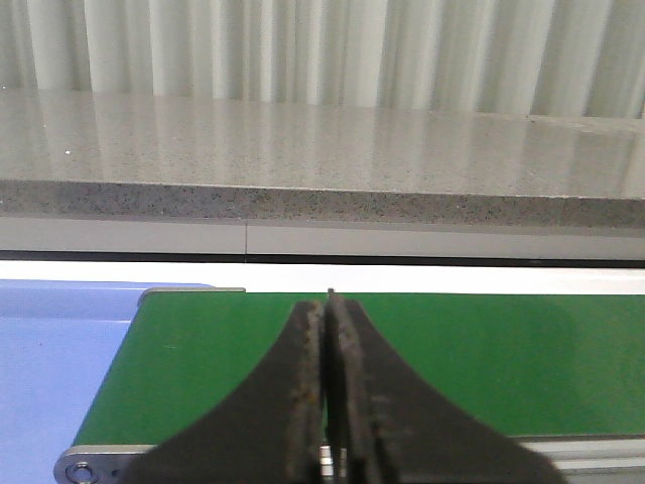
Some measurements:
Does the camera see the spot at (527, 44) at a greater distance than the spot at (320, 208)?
yes
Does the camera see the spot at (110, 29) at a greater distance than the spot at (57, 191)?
yes
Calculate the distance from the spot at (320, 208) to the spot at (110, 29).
approx 72.1 centimeters
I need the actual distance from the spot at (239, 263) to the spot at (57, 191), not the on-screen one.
That's roughly 21.0 centimeters.
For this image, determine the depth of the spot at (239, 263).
It's roughly 58.8 centimeters from the lens.
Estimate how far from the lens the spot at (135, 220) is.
It's roughly 56.3 centimeters from the lens.
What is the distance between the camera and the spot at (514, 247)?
About 62.1 centimeters.
